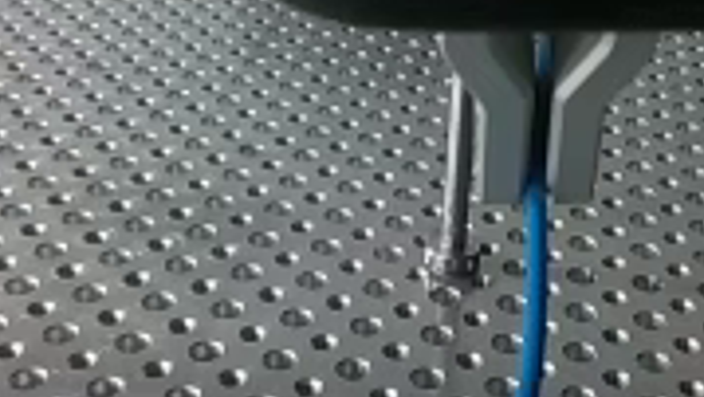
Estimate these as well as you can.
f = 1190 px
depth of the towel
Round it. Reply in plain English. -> I don't see the towel anywhere in the frame.
Locate a post with one point. -> (454, 190)
Depth-wise, how much farther is the spot at pixel (340, 37) than the spot at pixel (387, 241)? Round it. Reply in plain English. -> My estimate is 0.16 meters.
